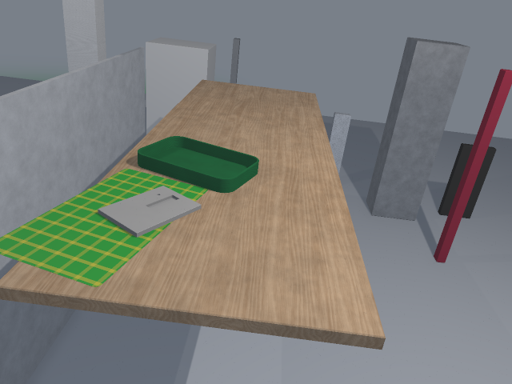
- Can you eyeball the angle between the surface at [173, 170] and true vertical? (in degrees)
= 1
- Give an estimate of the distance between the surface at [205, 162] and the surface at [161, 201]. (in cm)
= 29
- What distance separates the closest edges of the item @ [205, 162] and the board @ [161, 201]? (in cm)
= 7
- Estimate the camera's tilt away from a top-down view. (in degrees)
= 64
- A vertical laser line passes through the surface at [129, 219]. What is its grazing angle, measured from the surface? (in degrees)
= 90
